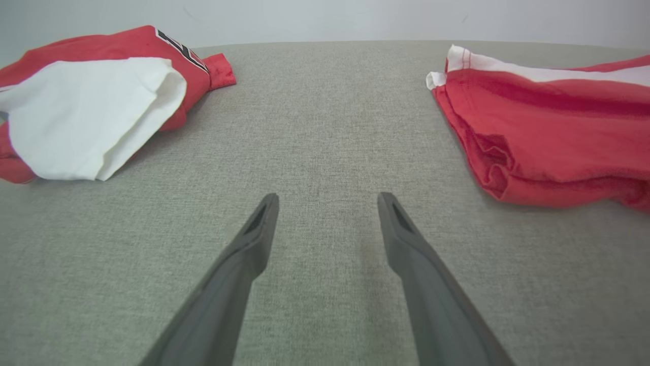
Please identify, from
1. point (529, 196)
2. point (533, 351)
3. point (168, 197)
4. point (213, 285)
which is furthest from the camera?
point (168, 197)

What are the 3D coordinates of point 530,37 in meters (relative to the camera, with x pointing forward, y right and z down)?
(0.514, 0.459, -0.351)

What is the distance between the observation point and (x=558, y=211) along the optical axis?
5.87 inches

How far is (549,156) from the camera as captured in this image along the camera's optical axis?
145 mm

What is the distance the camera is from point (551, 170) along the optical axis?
5.31 inches

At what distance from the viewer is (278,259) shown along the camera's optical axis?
0.462ft

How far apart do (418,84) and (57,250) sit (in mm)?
319

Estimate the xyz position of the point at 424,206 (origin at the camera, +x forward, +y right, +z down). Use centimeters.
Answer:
(15.6, 6.4, 0.7)

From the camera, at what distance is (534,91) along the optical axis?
0.185 meters

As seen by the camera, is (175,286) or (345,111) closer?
(175,286)

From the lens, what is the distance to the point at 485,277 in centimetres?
13.1

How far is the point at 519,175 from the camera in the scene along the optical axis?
0.137 m

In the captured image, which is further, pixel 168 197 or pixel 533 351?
pixel 168 197

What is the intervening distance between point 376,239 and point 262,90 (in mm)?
194

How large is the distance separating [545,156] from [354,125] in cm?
13.0

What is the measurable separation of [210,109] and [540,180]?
0.863ft

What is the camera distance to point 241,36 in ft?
1.795

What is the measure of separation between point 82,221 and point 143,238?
0.055 meters

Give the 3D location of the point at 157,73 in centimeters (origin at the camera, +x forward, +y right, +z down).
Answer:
(17.0, -12.1, -8.7)

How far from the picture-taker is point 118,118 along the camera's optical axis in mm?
172

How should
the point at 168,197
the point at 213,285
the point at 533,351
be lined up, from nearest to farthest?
1. the point at 213,285
2. the point at 533,351
3. the point at 168,197

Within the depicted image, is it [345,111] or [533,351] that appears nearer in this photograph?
[533,351]

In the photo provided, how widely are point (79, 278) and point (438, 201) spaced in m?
0.226
